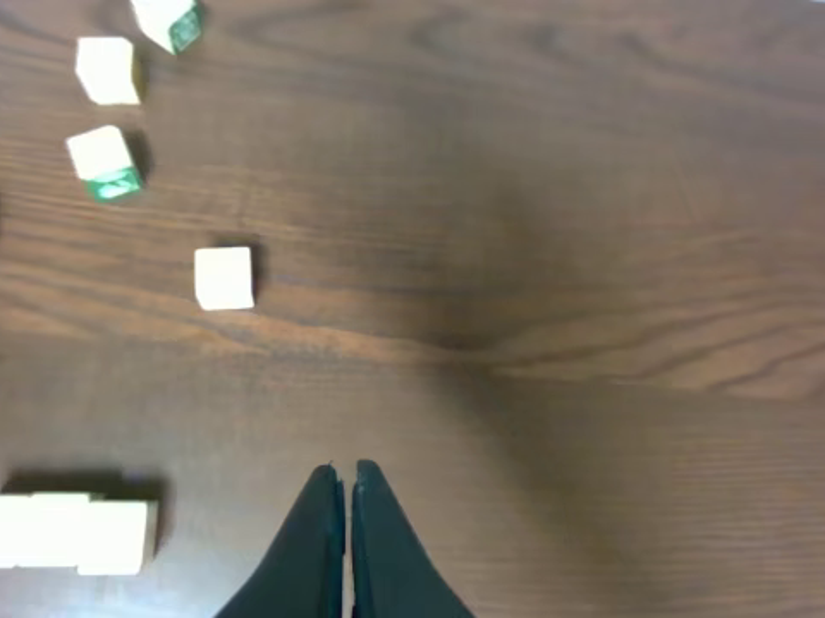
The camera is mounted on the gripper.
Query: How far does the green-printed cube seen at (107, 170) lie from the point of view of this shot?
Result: 13.3 in.
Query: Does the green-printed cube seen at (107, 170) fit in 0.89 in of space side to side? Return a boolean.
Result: False
